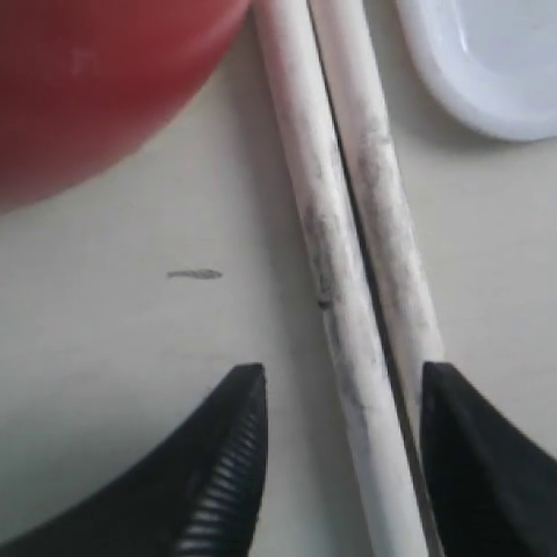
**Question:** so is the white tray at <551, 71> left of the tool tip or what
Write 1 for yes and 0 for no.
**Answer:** 0

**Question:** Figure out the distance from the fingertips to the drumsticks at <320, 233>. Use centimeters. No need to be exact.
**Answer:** 5 centimeters.

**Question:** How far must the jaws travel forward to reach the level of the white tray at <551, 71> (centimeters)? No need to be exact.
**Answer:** 7 centimeters.

